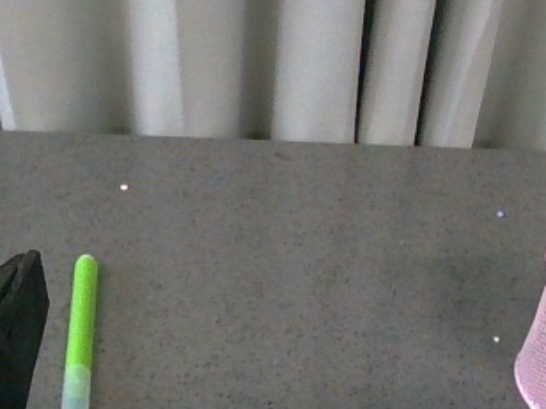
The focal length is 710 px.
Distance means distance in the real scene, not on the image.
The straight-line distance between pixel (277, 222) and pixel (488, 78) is 23.8 centimeters.
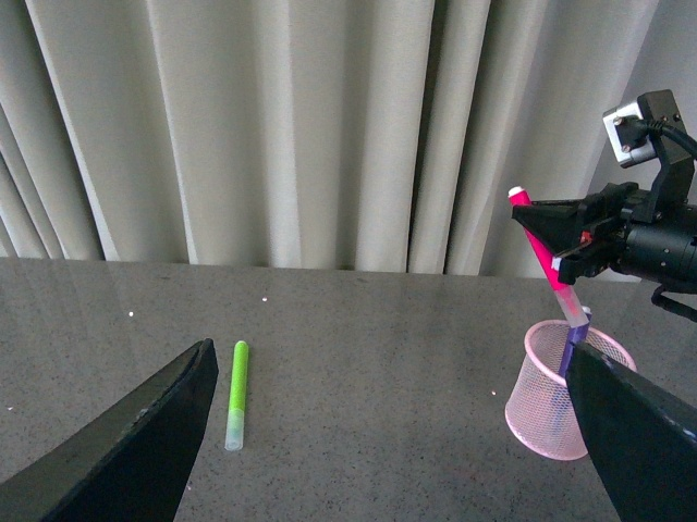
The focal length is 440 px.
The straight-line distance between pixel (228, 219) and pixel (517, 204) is 43.4 centimeters.
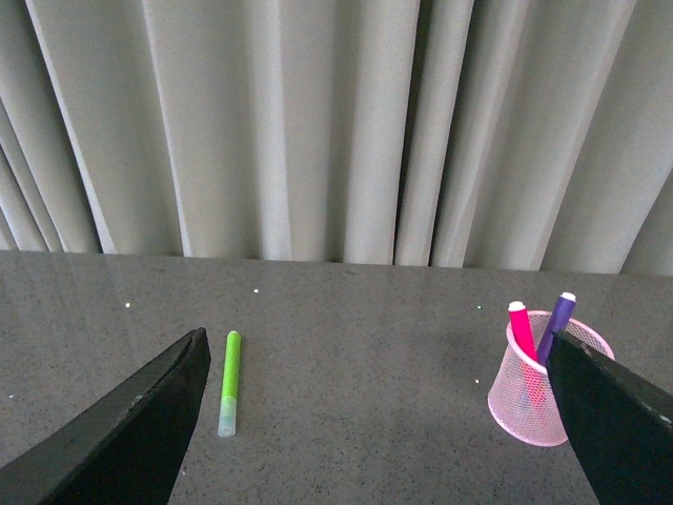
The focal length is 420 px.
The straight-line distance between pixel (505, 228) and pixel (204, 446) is 53.5 centimeters.
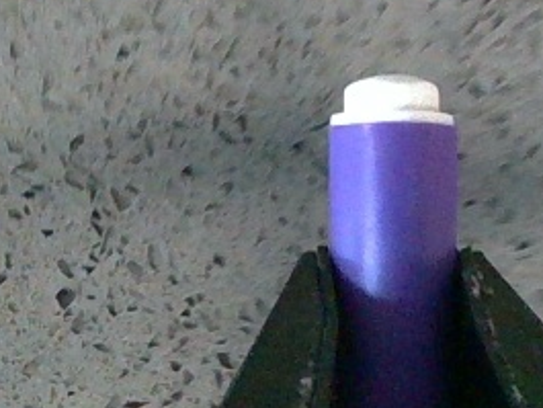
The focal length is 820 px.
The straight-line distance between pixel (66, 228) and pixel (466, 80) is 6.6 centimeters.
